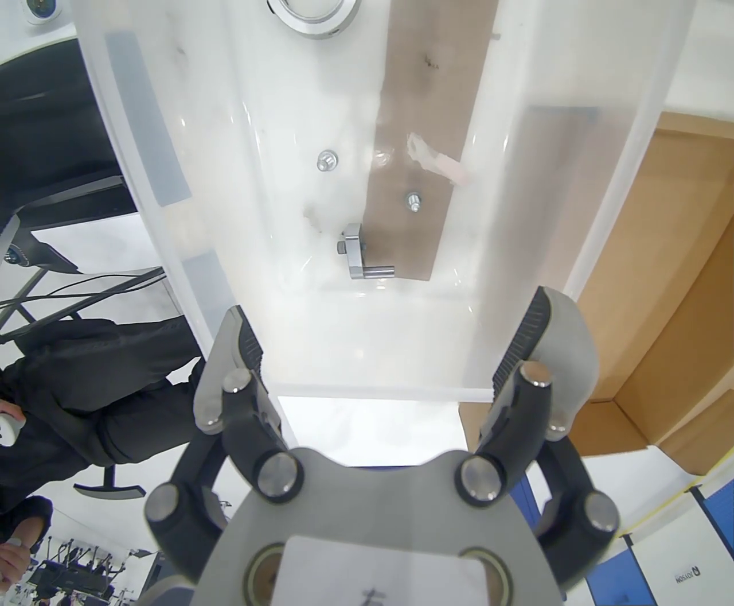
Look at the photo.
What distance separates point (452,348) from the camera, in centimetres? 28.8cm, roughly.
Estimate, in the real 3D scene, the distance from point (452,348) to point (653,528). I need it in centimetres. Looks like 459.3cm.
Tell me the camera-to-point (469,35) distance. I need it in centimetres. Close to 14.6cm.
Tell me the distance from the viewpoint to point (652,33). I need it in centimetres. The camera is 9.1cm from point (652,33).
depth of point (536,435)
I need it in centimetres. Approximately 6.9cm.
